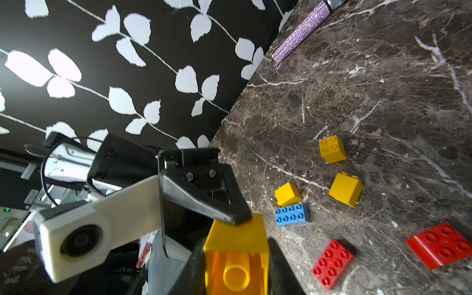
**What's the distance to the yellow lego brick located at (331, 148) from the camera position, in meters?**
0.30 m.

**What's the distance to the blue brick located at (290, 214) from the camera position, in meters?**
0.33 m.

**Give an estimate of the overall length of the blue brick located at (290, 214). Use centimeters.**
close to 7 cm

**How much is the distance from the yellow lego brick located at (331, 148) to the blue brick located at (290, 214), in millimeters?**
It's about 142 mm.

